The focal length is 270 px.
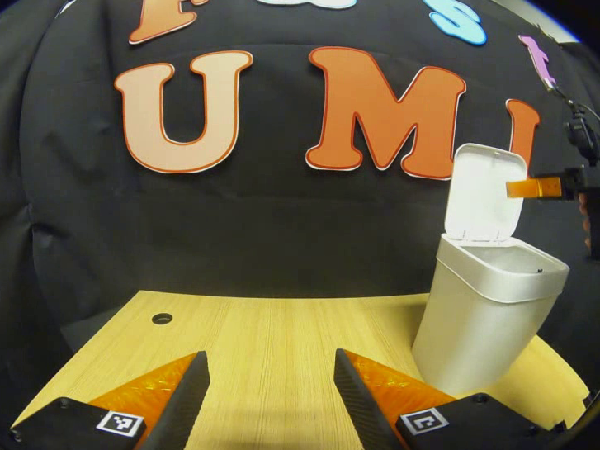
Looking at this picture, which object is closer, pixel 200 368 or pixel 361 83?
pixel 200 368

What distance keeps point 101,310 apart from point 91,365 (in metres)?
0.223

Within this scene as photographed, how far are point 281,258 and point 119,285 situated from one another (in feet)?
1.414

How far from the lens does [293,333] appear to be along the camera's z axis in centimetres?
53.3

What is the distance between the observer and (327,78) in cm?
43.5

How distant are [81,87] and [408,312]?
1.016m

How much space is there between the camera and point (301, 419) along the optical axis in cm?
30.1

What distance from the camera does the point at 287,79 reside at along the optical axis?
435 mm

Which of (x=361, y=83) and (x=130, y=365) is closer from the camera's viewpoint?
(x=130, y=365)

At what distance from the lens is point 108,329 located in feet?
1.410

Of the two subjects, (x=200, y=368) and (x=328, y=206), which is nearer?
(x=200, y=368)

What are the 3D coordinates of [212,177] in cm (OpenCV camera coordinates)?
(-17.4, -11.0, 50.3)

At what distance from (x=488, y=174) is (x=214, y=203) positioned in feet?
1.819

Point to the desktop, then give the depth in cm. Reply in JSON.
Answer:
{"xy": [271, 352], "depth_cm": 46.6}

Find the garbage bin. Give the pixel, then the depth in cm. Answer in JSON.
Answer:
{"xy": [486, 310], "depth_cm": 27.5}

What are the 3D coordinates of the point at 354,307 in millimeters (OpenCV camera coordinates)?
(146, 241, 648)

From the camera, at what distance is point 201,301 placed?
0.606 meters

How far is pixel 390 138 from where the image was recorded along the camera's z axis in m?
0.494

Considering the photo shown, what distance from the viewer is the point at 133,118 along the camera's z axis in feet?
1.385
